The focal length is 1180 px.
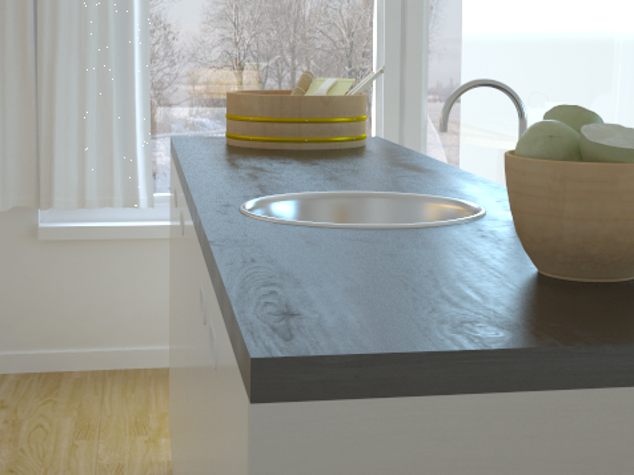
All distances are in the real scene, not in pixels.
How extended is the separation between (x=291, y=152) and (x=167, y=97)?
1.65 metres

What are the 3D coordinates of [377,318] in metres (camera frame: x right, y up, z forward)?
(0.06, -0.08, 1.17)

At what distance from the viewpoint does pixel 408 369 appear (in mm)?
1045

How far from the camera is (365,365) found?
40.9 inches

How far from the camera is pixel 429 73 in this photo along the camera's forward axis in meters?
4.58

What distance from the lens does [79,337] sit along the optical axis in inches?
175

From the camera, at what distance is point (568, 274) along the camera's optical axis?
1.35 m

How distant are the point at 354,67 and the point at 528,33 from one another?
0.72 meters

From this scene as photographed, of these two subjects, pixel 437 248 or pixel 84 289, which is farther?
pixel 84 289

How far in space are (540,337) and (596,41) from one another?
379cm

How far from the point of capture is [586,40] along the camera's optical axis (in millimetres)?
4658

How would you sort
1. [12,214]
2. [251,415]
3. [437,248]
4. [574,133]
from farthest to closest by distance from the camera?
1. [12,214]
2. [437,248]
3. [574,133]
4. [251,415]

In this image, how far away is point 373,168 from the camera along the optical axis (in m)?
2.55

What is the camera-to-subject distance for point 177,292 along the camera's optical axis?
2764 millimetres

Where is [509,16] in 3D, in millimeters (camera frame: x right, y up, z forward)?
(764, 875, 4593)

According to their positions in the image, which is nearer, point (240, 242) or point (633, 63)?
point (240, 242)

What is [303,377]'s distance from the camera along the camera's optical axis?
103 centimetres

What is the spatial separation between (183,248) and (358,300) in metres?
1.25

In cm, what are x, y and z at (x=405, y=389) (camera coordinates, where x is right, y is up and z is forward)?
(8, -13, 105)

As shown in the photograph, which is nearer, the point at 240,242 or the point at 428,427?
the point at 428,427

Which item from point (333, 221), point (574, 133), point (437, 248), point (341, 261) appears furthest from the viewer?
point (333, 221)

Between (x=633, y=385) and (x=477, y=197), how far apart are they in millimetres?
1024

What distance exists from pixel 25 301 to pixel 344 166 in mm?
2177
